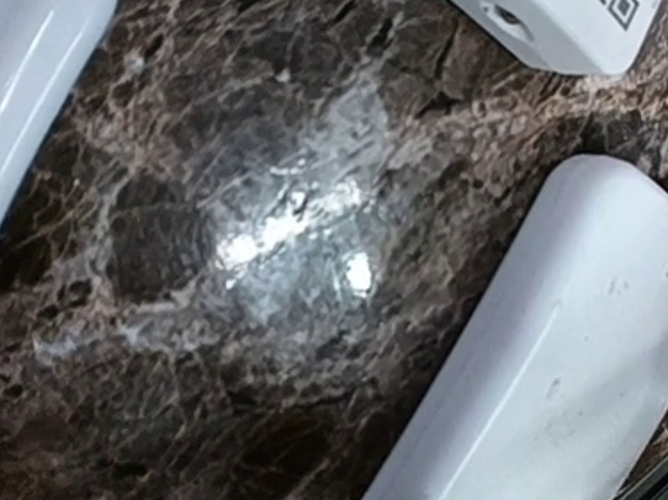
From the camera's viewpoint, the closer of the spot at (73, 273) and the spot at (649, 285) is the spot at (73, 273).
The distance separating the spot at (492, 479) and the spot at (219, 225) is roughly six centimetres.
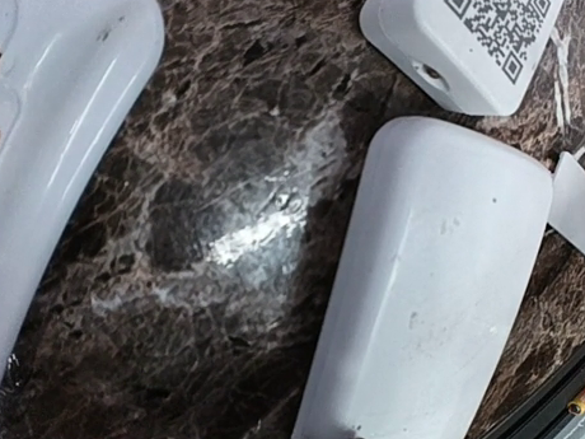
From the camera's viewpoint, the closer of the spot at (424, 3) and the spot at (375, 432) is the spot at (424, 3).
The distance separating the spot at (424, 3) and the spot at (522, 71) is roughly three centimetres.
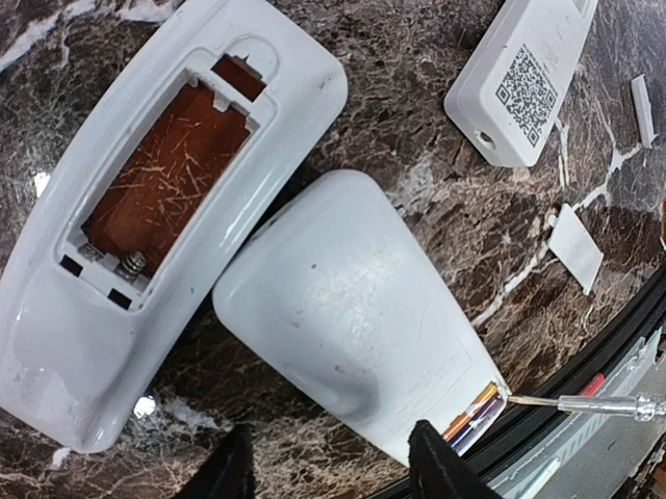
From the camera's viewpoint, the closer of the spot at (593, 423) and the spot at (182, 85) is the spot at (182, 85).
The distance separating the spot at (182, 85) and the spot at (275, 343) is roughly seven centimetres.
